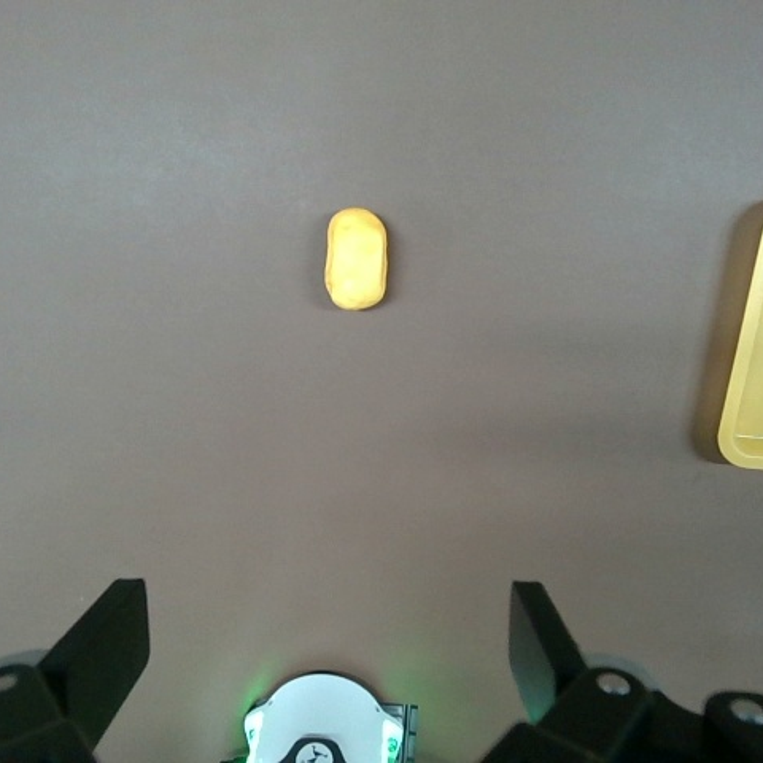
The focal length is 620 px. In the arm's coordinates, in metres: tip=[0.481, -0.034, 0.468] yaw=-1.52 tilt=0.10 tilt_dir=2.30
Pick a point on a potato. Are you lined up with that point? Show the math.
Potato: at (360, 258)
Going straight down, the gripper lands at: (394, 380)
Offset right in the image ≈ -0.027 m
Offset up in the image ≈ 0.120 m
Image right, in the arm's axes = (cos(yaw), sin(yaw)) = (cos(-1.52), sin(-1.52)) = (0.051, -0.999)
Image up, in the arm's axes = (-sin(yaw), cos(yaw)) = (0.999, 0.051)
Move = offset right × image right + offset up × image up = -0.027 × (0.051, -0.999) + 0.120 × (0.999, 0.051) = (0.119, 0.033) m
Target = tip + move = (0.481, -0.034) + (0.119, 0.033) = (0.600, -0.001) m
Distance to move = √(0.119² + 0.033²) = 0.123 m
Lined up (within 0.02 m)? 0.123 ≥ 0.02, so no
